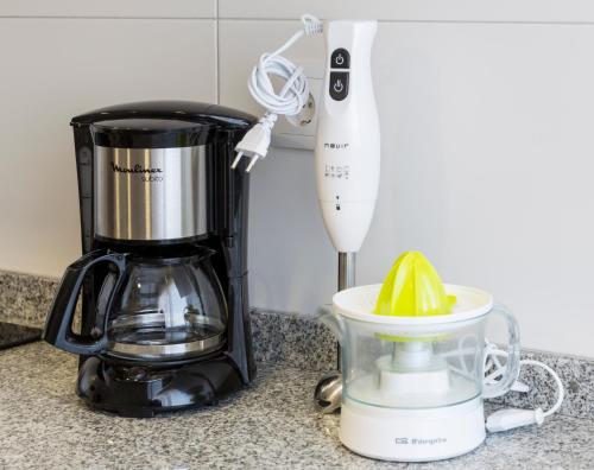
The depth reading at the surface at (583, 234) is 5.0 feet.
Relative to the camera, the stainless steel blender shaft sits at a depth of 5.1 feet.
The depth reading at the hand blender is 4.9 feet.
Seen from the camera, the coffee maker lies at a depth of 5.1 feet.
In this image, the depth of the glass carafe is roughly 5.2 feet.
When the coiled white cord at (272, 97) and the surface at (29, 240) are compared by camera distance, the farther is the surface at (29, 240).
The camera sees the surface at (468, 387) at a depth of 4.9 feet.
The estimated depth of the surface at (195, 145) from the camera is 5.0 feet.
